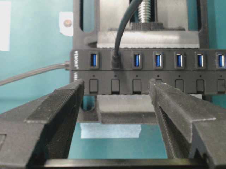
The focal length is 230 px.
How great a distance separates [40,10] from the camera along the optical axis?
28.4 centimetres

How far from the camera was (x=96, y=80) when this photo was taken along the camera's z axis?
219 millimetres

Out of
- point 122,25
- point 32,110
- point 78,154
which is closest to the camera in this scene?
point 32,110

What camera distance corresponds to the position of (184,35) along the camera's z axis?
0.745ft

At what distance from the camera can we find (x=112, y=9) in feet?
0.836

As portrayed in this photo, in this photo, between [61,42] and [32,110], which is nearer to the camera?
[32,110]

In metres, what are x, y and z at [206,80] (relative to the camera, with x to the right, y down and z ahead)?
(0.093, -0.007, 0.223)

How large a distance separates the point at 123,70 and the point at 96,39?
63 mm

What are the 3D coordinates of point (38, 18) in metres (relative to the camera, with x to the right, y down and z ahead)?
(-0.090, -0.085, 0.283)

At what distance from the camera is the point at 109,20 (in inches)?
9.98

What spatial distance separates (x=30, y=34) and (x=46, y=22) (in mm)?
25

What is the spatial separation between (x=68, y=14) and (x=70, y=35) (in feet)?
0.087

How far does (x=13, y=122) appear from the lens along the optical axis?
82 millimetres

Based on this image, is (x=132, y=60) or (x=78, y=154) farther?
(x=78, y=154)

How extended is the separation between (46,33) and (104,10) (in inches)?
3.11

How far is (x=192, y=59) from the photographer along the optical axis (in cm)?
22.5

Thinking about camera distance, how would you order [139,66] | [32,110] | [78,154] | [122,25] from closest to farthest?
1. [32,110]
2. [122,25]
3. [139,66]
4. [78,154]

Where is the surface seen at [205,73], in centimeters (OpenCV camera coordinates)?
(9.2, -1.4, 22.4)

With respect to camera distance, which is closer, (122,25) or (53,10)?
(122,25)

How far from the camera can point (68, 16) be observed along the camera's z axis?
0.929ft

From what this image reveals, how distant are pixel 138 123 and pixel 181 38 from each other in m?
0.094

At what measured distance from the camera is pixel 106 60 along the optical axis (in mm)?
221

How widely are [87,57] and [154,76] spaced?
0.068 meters
